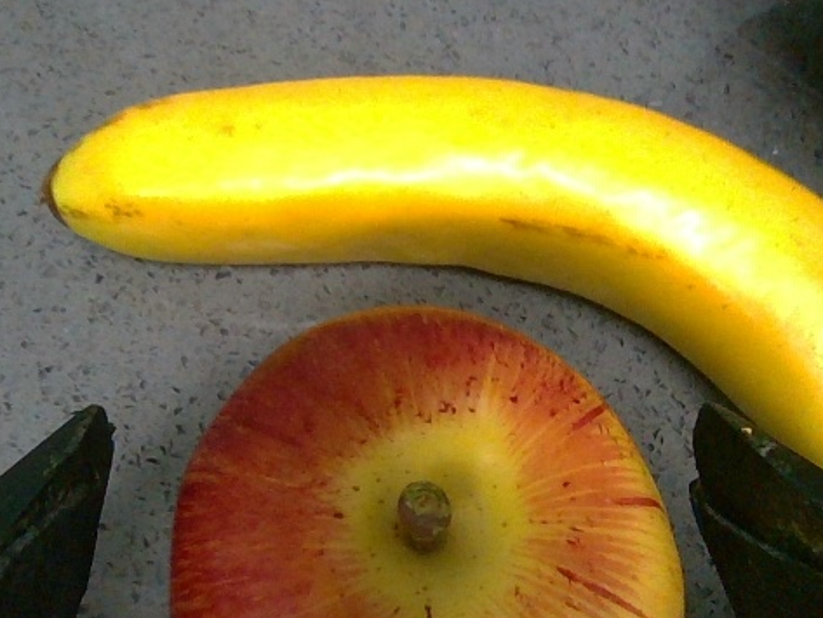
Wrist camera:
Say whether the apple is less than 5 centimetres from the pincer tips.
[1] Yes [2] No
=> [1] Yes
